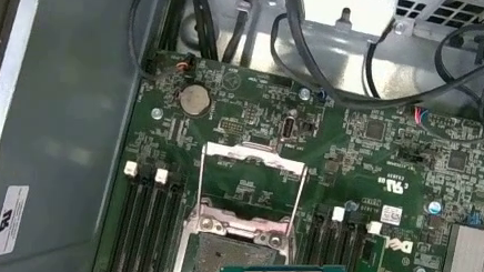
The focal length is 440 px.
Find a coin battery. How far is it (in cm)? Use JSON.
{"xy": [195, 98], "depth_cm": 29.4}
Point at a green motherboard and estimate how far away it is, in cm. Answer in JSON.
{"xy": [406, 164], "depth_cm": 29.5}
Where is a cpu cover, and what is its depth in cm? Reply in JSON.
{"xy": [237, 224], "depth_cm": 28.5}
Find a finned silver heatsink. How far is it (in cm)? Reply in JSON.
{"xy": [482, 264], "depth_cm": 27.9}
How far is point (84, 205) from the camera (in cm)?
26.2
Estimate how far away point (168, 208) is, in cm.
29.3
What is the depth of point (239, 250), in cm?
28.9
